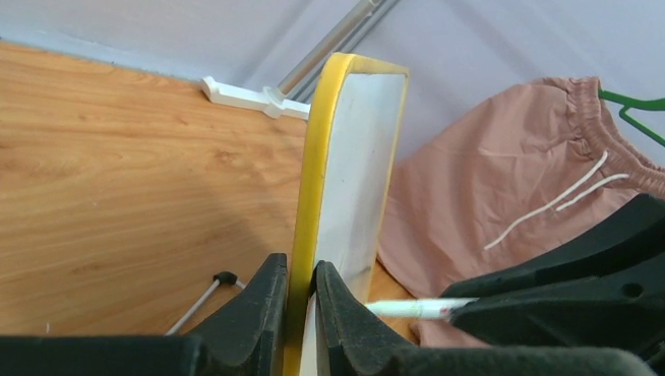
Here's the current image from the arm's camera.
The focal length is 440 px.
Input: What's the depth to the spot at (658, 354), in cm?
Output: 21.2 cm
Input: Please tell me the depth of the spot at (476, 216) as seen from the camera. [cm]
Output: 69.8 cm
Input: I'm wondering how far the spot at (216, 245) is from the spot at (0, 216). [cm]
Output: 19.3 cm
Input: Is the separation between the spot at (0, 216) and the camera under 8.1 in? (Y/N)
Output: N
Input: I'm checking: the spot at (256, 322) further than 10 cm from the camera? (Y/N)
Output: N
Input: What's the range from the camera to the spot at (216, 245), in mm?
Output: 438 mm
